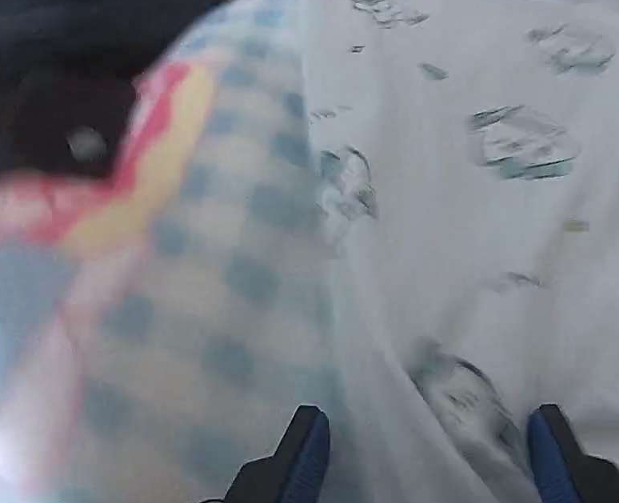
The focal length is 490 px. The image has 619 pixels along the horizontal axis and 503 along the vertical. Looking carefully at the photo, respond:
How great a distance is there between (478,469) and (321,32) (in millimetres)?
182

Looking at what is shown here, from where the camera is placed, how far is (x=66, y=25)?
248mm

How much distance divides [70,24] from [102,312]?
0.214 metres

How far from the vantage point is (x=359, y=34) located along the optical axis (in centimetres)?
19.8

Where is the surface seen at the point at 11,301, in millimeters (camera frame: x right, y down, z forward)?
(-84, 11, 118)

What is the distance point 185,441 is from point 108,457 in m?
0.021

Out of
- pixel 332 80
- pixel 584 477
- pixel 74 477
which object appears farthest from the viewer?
pixel 332 80

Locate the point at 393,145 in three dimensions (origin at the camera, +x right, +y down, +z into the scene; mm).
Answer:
(26, -34, 156)

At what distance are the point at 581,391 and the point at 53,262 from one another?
148 millimetres

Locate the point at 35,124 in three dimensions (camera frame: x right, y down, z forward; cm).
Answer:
(-11.2, -5.1, 17.0)

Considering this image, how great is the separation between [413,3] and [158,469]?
8.86 inches

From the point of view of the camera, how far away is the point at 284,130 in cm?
17.6

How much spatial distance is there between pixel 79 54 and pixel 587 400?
0.263 metres

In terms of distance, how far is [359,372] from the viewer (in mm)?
118

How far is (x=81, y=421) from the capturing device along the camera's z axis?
0.107 m

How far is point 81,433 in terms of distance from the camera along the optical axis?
0.106 m

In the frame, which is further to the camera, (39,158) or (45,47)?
(45,47)

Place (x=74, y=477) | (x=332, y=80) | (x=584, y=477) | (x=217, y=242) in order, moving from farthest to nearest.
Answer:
1. (x=332, y=80)
2. (x=217, y=242)
3. (x=74, y=477)
4. (x=584, y=477)

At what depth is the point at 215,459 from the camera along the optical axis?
114mm

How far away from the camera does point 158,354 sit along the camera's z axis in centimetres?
12.5

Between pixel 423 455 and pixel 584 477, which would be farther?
pixel 423 455

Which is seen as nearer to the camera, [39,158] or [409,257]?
[409,257]

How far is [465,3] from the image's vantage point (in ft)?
0.718
